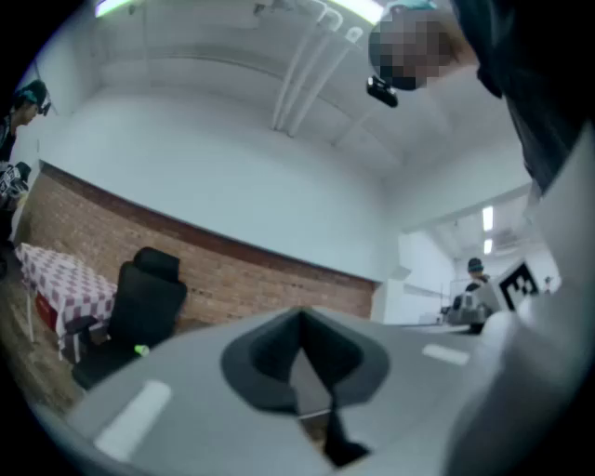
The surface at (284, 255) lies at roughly 1.10 meters from the camera.
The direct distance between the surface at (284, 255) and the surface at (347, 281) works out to 0.79 meters.
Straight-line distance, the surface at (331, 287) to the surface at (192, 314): 1.20 meters.
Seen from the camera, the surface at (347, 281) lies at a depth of 1.43 meters.
